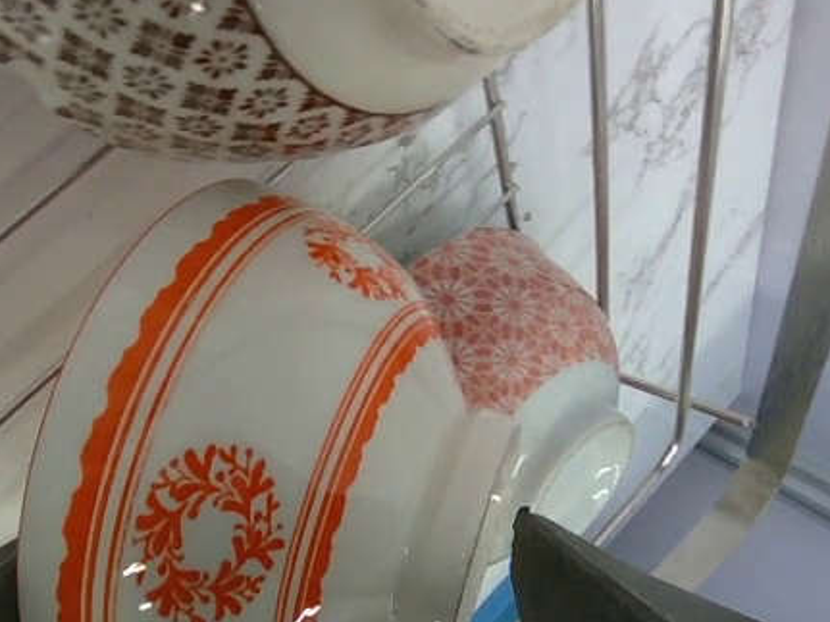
Query: How far do the arm's fingertips sit from the brown-patterned bowl located at (268, 39)?
Result: 0.088 metres
Query: Which way is the orange-banded bowl located at (251, 520) from the fingertips, left or right, and how far?
Result: left by 0.005 metres
Query: how far away is the orange-banded bowl located at (251, 520) from the camera in this shot
Result: 0.102 metres
